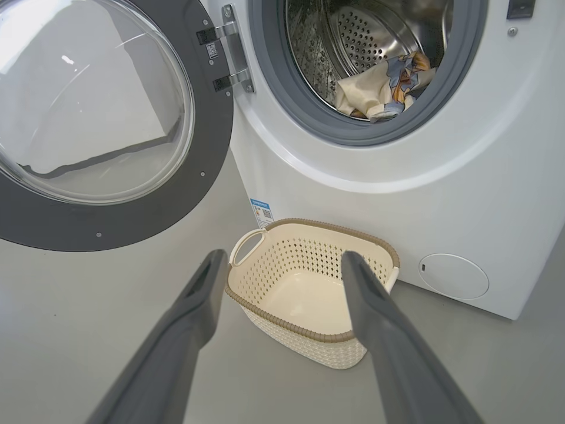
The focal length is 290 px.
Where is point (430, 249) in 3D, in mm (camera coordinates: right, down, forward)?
(232, 59, 458)

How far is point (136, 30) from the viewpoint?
1.200 ft

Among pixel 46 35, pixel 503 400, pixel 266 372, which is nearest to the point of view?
pixel 46 35

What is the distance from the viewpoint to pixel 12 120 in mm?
329

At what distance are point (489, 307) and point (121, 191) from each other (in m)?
0.602

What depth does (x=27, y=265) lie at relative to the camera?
0.919 metres

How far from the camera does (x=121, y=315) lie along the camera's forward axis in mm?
660

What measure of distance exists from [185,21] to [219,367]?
0.557m

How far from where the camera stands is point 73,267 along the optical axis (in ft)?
2.811

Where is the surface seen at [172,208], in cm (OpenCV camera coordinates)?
(-18.9, -0.7, 49.1)

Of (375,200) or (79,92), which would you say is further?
(375,200)

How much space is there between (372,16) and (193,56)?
0.392 m

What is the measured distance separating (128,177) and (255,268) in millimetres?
284

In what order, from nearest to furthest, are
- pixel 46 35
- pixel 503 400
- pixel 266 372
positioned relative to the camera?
pixel 46 35, pixel 503 400, pixel 266 372

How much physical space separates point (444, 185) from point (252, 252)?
34.4cm

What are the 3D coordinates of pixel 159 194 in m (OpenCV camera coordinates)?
(-0.202, -0.028, 0.466)

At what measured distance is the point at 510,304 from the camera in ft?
1.401

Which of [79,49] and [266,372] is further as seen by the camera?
[266,372]

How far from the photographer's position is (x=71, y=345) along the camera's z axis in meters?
0.619

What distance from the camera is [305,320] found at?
0.549m

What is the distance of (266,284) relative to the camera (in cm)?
60.2

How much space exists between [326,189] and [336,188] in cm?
2.3

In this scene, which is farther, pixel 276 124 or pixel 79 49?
pixel 276 124
